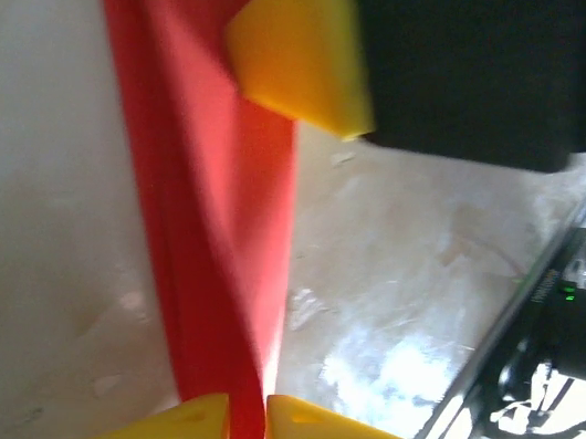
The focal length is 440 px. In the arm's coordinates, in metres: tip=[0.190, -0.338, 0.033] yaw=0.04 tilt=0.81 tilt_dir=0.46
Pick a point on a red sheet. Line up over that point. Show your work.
Red sheet: at (213, 156)
Going straight down, the gripper lands at: (204, 391)
Error right in the image: about 0.004 m
Error up in the image: about 0.055 m
Image right, in the arm's axes = (cos(yaw), sin(yaw)) = (cos(0.04), sin(0.04)) = (0.999, 0.040)
Image up, in the arm's axes = (-sin(yaw), cos(yaw)) = (-0.040, 0.999)
Move = error right * image right + error up * image up = 0.004 * (0.999, 0.040) + 0.055 * (-0.040, 0.999) = (0.002, 0.055) m
Goal = tip + move = (0.190, -0.338) + (0.002, 0.055) = (0.192, -0.283) m
Distance to move = sqrt(0.002^2 + 0.055^2) = 0.055 m
Already lined up (within 0.02 m)? 0.055 >= 0.02, so no
